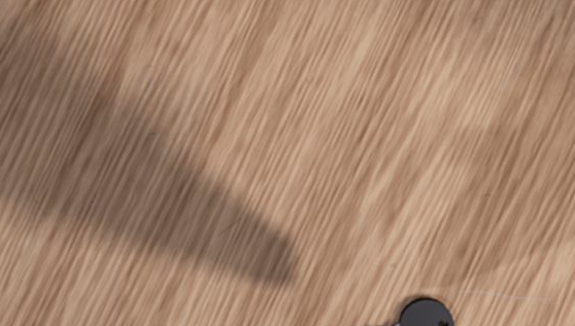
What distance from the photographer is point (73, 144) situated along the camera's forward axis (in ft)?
0.64

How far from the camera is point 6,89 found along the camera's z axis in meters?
0.20

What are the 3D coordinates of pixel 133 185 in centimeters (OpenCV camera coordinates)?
(-5.9, 0.8, 19.2)

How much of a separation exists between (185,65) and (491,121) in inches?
4.83

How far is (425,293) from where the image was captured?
18.0cm

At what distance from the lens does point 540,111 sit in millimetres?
173

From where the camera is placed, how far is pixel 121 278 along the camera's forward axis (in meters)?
0.19

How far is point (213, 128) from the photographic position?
0.615 feet

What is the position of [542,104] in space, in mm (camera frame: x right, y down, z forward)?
(101, -23, 173)

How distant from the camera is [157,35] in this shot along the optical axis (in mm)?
189

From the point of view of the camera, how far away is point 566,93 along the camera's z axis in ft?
0.56

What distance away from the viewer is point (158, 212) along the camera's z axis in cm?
19.1

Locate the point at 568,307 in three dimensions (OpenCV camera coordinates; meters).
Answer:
(0.109, 0.056, 0.174)
